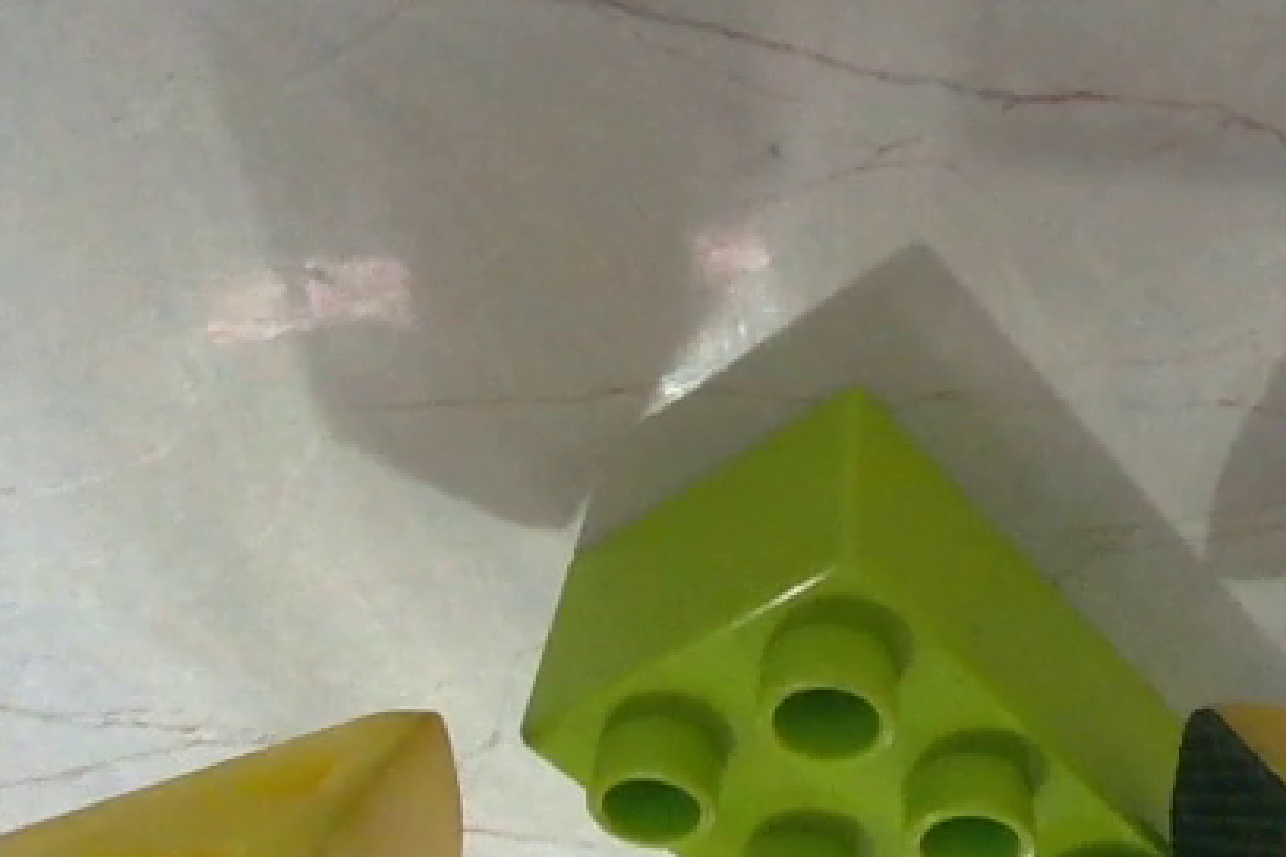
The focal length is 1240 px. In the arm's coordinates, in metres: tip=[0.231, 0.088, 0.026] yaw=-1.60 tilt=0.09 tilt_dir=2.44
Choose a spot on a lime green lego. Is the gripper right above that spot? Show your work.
Lime green lego: at (817, 685)
Spot straight below the gripper: (818, 776)
Gap right in the picture ≈ 0.000 m
Gap up in the picture ≈ 0.016 m
Picture right, in the arm's axes = (cos(yaw), sin(yaw)) = (cos(-1.60), sin(-1.60)) = (-0.029, -1.000)
Picture up, in the arm's axes = (-sin(yaw), cos(yaw)) = (1.000, -0.029)
Move = gap right × picture right + gap up × picture up = 0.000 × (-0.029, -1.000) + 0.016 × (1.000, -0.029) = (0.016, 0.000) m
New position = tip + move = (0.231, 0.088) + (0.016, 0.000) = (0.247, 0.088) m
Length of the move = √(0.016² + 0.000²) = 0.016 m
Lined up (within 0.02 m)? 0.016 < 0.02, so yes
